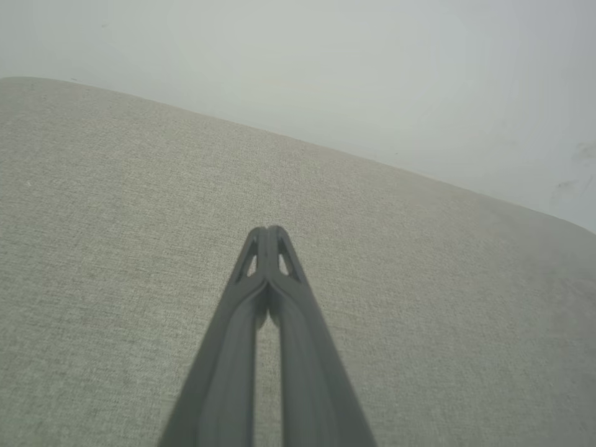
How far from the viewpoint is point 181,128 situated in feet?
1.233

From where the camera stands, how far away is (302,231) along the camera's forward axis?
0.929 ft

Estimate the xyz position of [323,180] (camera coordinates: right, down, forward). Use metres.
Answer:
(0.031, -0.053, 0.372)

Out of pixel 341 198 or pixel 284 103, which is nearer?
pixel 341 198

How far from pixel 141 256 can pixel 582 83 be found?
2.757ft

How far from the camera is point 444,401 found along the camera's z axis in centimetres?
21.1

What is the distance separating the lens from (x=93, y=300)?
176 millimetres

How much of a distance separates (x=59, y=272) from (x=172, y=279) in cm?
6.9

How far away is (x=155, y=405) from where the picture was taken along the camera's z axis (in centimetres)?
15.3

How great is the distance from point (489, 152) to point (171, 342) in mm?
752

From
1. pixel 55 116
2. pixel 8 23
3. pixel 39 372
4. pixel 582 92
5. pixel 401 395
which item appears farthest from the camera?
pixel 582 92

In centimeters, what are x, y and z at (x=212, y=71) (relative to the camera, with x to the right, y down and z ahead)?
(-16.2, -28.8, 55.4)

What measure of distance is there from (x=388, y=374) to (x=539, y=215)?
482mm

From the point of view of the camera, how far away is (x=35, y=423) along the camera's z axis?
0.131 metres

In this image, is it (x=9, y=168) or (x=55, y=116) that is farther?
(x=55, y=116)

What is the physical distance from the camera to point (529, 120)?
647mm

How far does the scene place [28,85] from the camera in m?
0.365

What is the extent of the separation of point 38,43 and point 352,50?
23.07 inches

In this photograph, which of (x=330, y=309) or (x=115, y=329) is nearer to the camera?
(x=115, y=329)

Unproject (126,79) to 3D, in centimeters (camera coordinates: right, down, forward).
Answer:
(-33.3, -28.0, 55.6)

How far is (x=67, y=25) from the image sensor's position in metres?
0.493

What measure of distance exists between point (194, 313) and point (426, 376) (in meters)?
0.166

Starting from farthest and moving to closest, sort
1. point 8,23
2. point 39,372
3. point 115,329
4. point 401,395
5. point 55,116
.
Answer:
point 8,23 > point 55,116 > point 401,395 > point 115,329 > point 39,372
